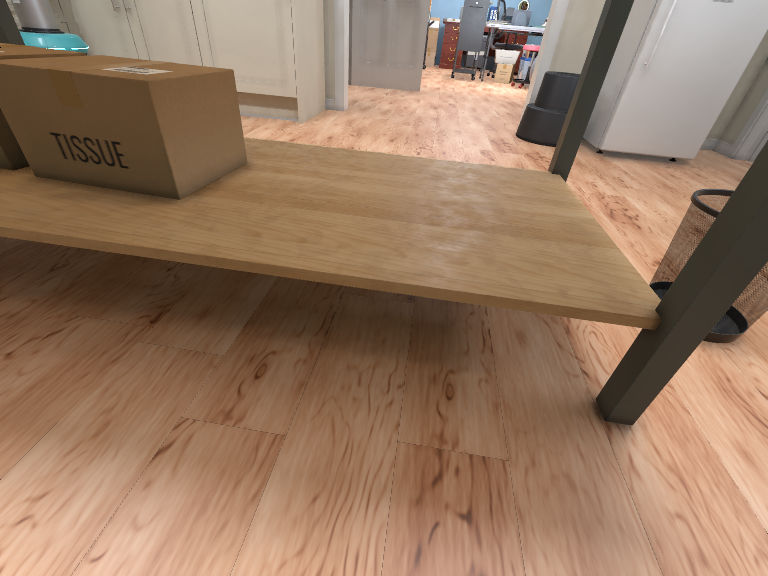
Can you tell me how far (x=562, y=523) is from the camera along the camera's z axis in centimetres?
50.2

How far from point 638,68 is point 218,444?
2577 mm

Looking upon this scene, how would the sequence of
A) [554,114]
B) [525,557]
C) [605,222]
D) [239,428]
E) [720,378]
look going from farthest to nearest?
[554,114], [605,222], [720,378], [239,428], [525,557]

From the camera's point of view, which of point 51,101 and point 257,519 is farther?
point 51,101

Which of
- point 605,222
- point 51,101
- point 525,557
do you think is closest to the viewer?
point 525,557

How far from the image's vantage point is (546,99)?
7.501 feet

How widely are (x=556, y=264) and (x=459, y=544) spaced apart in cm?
47.1

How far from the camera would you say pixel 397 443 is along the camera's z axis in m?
0.58

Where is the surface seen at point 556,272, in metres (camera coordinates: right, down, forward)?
(0.302, -0.027, 0.624)

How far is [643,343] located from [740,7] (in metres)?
2.30

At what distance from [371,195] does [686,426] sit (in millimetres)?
775

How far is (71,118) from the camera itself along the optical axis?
2.281 ft

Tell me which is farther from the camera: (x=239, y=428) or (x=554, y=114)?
(x=554, y=114)

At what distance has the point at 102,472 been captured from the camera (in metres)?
0.51

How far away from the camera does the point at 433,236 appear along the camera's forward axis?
701 mm

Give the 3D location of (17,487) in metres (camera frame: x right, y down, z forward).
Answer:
(-0.503, 0.274, 0.490)

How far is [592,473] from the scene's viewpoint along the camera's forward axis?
56.4cm

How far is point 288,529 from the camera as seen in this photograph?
1.549 feet

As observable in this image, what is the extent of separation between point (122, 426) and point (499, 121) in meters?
3.16

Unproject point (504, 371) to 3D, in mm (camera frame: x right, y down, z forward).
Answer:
(245, 170, 725)

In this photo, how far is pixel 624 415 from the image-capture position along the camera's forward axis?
0.63 metres

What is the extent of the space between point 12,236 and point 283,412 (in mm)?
566
